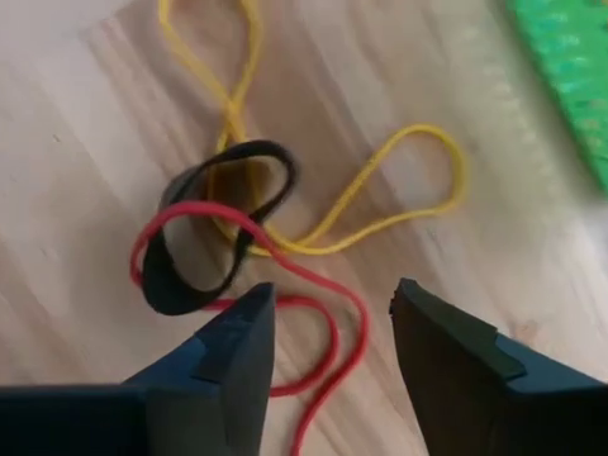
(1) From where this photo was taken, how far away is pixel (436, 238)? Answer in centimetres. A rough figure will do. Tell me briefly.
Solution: 14 centimeters from the camera.
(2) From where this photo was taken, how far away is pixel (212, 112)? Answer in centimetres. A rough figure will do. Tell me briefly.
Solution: 12 centimeters from the camera.
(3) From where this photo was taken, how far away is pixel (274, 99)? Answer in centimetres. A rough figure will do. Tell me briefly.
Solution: 13 centimeters from the camera.
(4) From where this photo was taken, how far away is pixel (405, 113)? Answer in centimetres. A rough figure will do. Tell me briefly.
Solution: 13 centimeters from the camera.
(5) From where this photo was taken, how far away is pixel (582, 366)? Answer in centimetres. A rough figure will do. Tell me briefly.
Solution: 16 centimeters from the camera.
